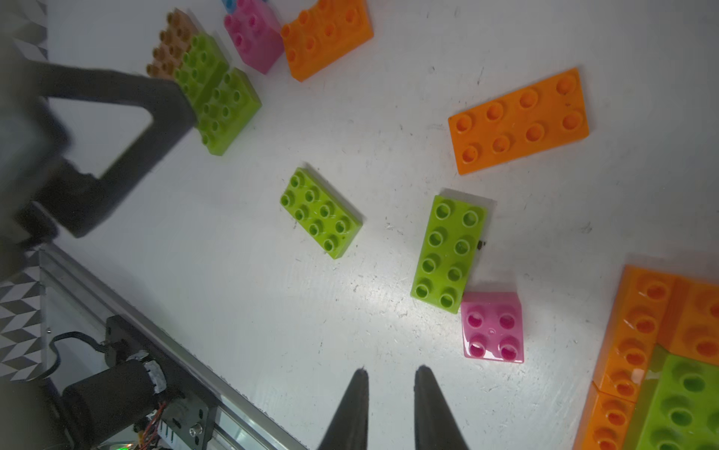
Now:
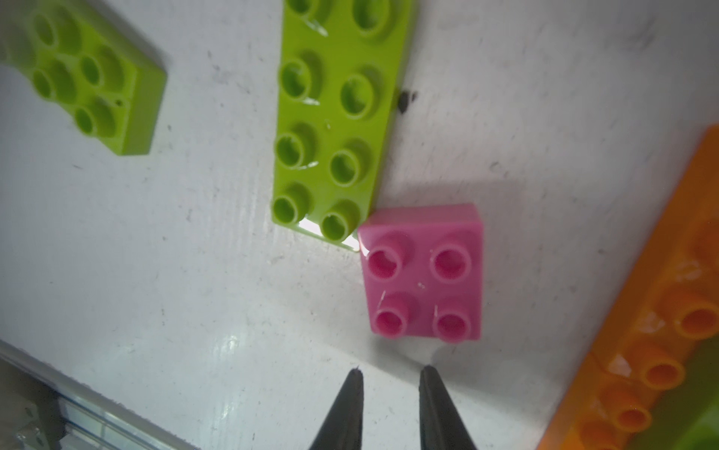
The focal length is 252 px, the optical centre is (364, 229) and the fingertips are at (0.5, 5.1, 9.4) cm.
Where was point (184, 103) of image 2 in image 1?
[366, 235]
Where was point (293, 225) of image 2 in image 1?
[423, 298]
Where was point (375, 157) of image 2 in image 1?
[468, 270]
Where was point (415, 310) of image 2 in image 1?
[488, 345]
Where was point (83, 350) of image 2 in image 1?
[254, 370]
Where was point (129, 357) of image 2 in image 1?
[286, 375]
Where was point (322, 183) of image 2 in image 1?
[441, 280]
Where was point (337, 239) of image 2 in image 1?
[448, 307]
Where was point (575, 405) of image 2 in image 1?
[588, 419]
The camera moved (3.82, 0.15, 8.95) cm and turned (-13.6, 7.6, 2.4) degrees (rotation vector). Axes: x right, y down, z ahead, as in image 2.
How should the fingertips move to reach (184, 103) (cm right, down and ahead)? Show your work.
In image 1: (366, 235)
Lens distortion: small
With the camera's turn undone = (366, 235) rotated by (13.6, -7.6, -2.4) degrees = (331, 175)
Parallax in x = 331 − 184 = 147 px
Pixels from centre = 331 − 364 = -33 px
Depth = (focal length × move right − pixels from centre × move ahead) / parallax = (252 × 3.82 − (-33) × 8.95) / 147 = (962.64 − (-295.35)) / 147 = 1257.99 / 147 = 8.6 cm
Right of the camera ≈ -6.2 cm
Down from the camera ≈ -4.0 cm
From the fingertips = (right, down, depth) − fingertips = (-6.2, -4.0, 8.6) − (0.5, 5.1, 9.4) = (-6.7, -9.1, -0.8) cm
Would the fingertips close on that exact spot? no
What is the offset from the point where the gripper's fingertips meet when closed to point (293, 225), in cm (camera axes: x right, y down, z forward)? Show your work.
In image 1: (423, 298)
Lens distortion: small
With the camera's turn undone = (423, 298) rotated by (13.6, -7.6, -2.4) degrees = (389, 234)
Parallax in x = 389 − 293 = 96 px
Pixels from centre = 389 − 364 = 25 px
Depth = (focal length × move right − pixels from centre × move ahead) / parallax = (252 × 3.82 − 25 × 8.95) / 96 = (962.64 − 223.75) / 96 = 738.89 / 96 = 7.7 cm
Right of the camera = (x − centre x) × depth / focal length = (293 − 364) × 7.7 / 252 = -2.2 cm
Down from the camera = (y − centre y) × depth / focal length = (225 − 229) × 7.7 / 252 = -0.1 cm
From the fingertips = (right, down, depth) − fingertips = (-2.2, -0.1, 7.7) − (0.5, 5.1, 9.4) = (-2.7, -5.2, -1.7) cm
Would the fingertips close on that exact spot? no
